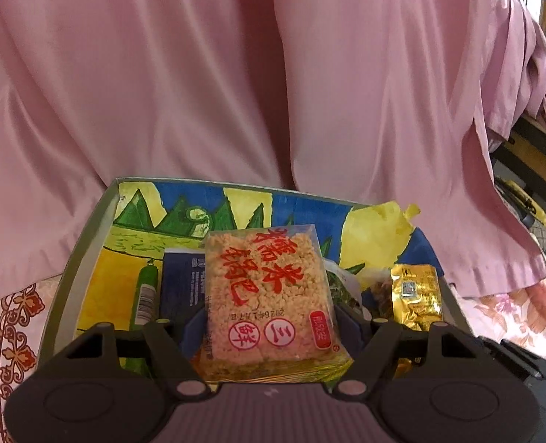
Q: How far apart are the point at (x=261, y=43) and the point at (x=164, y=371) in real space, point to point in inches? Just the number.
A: 11.7
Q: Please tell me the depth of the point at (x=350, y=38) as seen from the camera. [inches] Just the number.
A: 8.8
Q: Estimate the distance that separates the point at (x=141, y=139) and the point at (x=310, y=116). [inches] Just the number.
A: 7.1
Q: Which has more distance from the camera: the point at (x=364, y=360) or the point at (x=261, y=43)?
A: point at (x=261, y=43)
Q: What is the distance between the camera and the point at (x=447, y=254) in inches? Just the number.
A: 12.7
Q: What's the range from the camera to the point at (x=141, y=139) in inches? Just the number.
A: 10.3
